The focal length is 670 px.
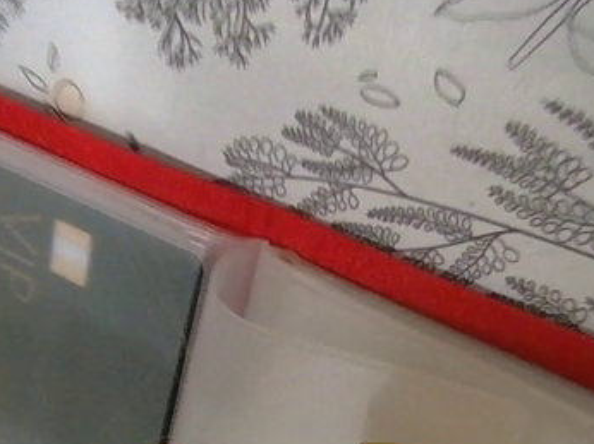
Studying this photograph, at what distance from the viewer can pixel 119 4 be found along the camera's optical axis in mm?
117

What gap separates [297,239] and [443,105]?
0.032 m

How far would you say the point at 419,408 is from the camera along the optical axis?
0.350 feet

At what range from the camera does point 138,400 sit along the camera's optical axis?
124 mm

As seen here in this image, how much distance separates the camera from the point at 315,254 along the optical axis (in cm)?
11.0

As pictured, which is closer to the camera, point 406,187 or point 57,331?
point 406,187

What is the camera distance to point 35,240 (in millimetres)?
129

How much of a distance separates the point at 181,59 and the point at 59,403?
7.4 cm

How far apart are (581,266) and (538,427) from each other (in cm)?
2.5

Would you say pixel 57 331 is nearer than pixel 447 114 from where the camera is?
No

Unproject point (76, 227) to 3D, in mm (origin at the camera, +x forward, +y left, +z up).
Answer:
(122, 41, -1)

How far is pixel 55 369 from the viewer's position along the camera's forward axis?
0.132 m

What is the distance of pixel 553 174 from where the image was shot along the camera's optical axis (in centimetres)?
9.3

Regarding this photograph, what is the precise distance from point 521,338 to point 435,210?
0.022 metres

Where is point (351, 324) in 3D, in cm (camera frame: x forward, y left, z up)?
(10.8, -0.9, -1.7)

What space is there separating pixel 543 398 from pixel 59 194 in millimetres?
91

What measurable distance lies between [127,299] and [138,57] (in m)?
0.043

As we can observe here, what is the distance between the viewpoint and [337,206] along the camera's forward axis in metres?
0.108

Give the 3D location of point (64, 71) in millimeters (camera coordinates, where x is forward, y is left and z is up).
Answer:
(126, 44, 29)

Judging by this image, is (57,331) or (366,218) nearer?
(366,218)

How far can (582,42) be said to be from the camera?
0.088m
